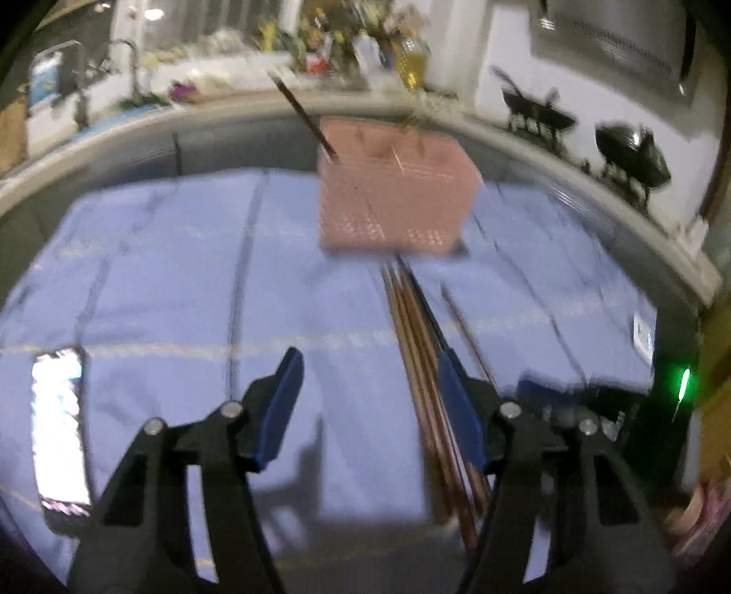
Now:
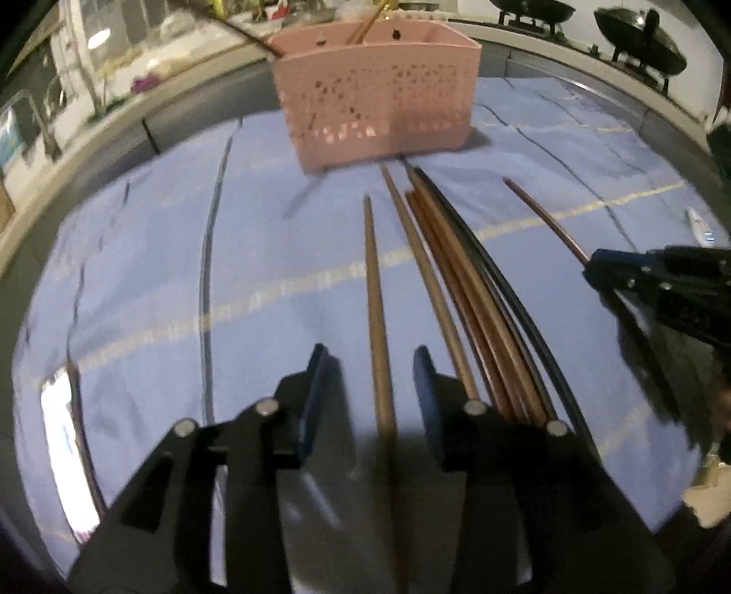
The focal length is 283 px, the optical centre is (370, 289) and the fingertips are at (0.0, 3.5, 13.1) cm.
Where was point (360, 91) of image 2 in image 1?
[381, 202]
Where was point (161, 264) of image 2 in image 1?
[191, 290]
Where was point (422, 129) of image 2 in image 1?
[419, 238]
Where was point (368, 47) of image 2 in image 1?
[398, 171]
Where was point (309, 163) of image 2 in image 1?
[327, 243]
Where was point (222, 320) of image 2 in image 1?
[248, 355]
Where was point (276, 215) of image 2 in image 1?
[296, 280]
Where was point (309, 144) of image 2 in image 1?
[332, 232]
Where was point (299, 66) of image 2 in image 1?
[345, 173]
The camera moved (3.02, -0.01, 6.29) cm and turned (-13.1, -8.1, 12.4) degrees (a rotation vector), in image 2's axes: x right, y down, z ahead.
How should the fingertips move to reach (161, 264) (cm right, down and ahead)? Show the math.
Match in image 1: (191, 290)
Lens distortion: too large to triangulate
Estimated depth: about 17.3 cm
Right of the camera: about -16.0 cm
Down from the camera: about -1.9 cm
Offset = (right, down, depth) - fingertips = (-16.0, -1.9, 17.3) - (0.0, 3.5, 13.1) = (-16.0, -5.4, 4.2) cm
Is that point where the fingertips would close? no
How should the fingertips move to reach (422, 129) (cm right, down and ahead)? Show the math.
Match in image 1: (419, 238)
Lens distortion: too large to triangulate
Estimated depth: about 20.7 cm
Right of the camera: about 4.4 cm
Down from the camera: about -13.4 cm
Offset = (right, down, depth) - fingertips = (4.4, -13.4, 20.7) - (0.0, 3.5, 13.1) = (4.4, -16.9, 7.6) cm
Is that point where the fingertips would close? no
